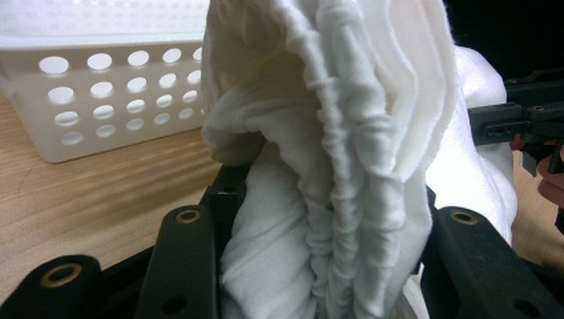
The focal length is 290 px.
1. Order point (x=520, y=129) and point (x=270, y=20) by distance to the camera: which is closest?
point (x=270, y=20)
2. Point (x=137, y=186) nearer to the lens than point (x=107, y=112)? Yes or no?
No
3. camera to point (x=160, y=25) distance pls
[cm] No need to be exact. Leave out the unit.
24
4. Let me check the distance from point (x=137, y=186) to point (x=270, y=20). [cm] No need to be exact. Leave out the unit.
13
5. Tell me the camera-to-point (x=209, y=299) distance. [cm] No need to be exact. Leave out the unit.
5
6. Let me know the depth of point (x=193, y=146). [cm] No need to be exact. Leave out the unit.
19
